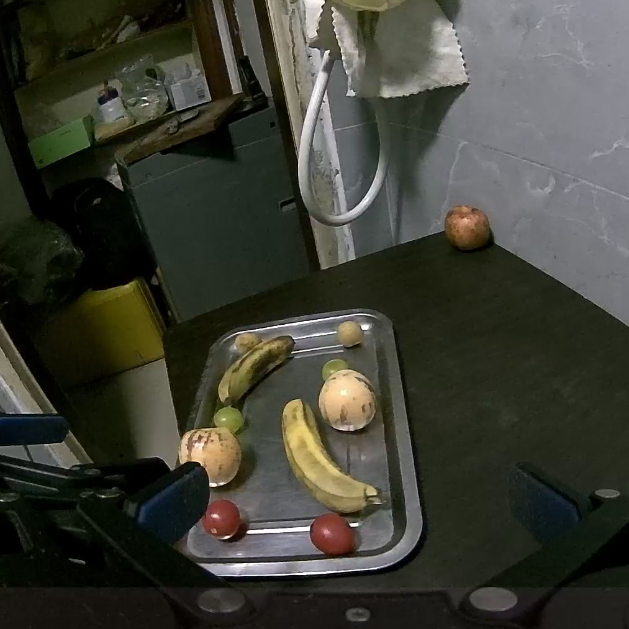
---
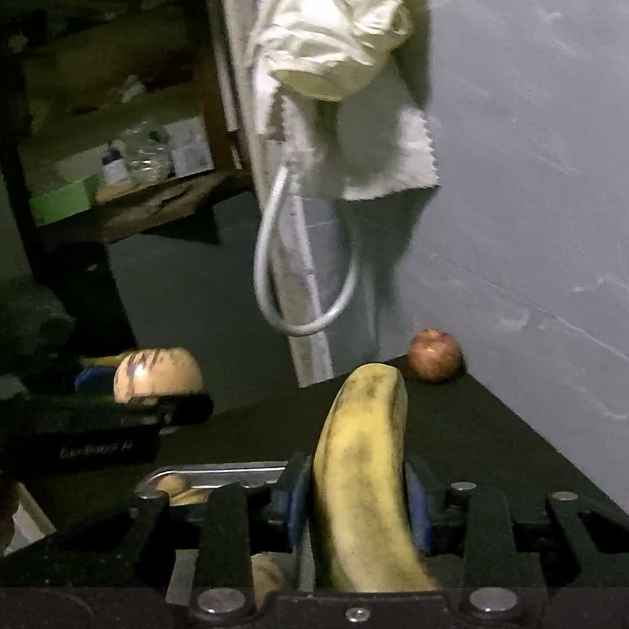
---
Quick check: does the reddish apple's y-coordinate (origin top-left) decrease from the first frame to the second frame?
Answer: No.
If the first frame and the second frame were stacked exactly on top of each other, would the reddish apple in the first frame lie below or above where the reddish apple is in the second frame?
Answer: Above.
